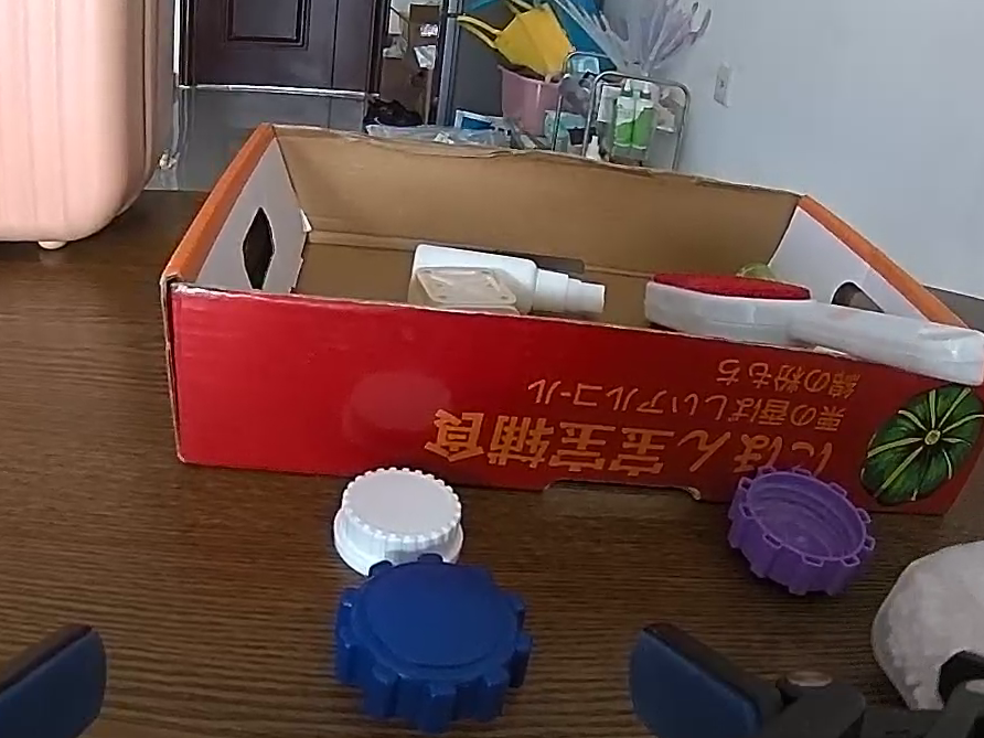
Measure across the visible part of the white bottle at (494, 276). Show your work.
Actual span ≈ 9.7 cm
Edges: (415, 253), (601, 307)
Span in the image = √((601 − 415)² + (307 − 253)²) = 194 px
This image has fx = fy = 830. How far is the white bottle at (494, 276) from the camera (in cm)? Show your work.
Depth = focal length × actual span / span in the image = 830 × 9.7 / 194 = 41.5 cm
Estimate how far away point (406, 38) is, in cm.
376.5
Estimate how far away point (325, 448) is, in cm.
28.0
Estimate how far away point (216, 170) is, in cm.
312.4
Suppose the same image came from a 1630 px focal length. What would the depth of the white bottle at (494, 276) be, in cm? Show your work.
Depth = focal length × actual span / span in the image = 1630 × 9.7 / 194 = 81.5 cm
